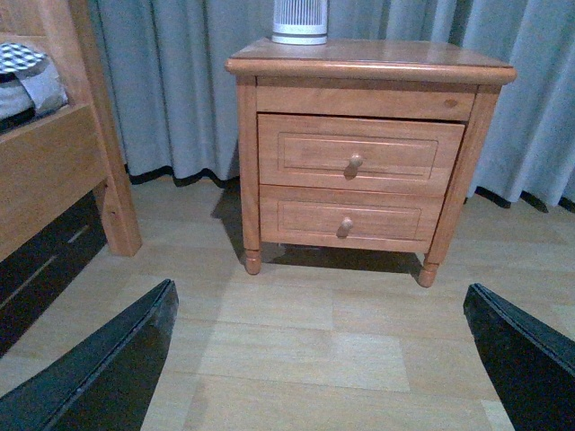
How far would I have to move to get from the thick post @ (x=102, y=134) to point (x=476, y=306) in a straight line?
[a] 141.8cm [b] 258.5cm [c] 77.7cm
c
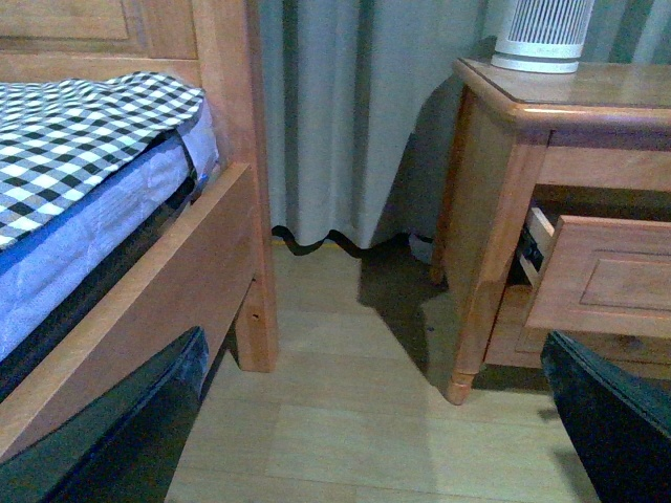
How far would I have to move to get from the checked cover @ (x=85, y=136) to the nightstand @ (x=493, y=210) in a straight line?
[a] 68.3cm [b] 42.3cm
b
